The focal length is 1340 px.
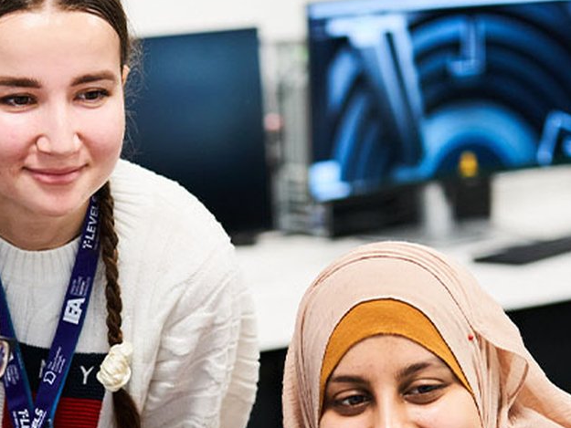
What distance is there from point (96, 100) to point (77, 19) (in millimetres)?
77

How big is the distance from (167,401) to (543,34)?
5.83ft

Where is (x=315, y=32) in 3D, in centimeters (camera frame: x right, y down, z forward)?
(6, -36, 268)

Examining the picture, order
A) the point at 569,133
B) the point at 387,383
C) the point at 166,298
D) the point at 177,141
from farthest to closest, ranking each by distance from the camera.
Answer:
1. the point at 569,133
2. the point at 177,141
3. the point at 166,298
4. the point at 387,383

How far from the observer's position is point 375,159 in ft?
9.08

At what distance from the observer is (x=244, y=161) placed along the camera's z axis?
264 cm

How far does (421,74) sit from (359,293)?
1.71 m

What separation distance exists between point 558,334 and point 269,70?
0.95 m

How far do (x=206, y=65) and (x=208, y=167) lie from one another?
0.20m

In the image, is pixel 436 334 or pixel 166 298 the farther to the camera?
pixel 166 298

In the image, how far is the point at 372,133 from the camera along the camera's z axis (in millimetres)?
2752

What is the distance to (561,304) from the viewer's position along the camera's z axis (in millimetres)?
2440

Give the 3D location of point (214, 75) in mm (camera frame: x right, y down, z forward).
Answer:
(-138, -268, 2593)

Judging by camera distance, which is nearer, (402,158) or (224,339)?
(224,339)

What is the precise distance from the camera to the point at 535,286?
250 centimetres

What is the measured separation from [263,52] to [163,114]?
0.45 m

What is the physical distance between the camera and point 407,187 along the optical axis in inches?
111

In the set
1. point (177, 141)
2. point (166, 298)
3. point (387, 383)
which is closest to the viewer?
point (387, 383)

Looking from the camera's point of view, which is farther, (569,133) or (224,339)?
(569,133)

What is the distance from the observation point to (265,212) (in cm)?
268

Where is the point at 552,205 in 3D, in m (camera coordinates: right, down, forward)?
(0.64, -0.02, 3.30)

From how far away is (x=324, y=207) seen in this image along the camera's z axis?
2825 millimetres

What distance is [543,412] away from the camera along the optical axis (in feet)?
3.48
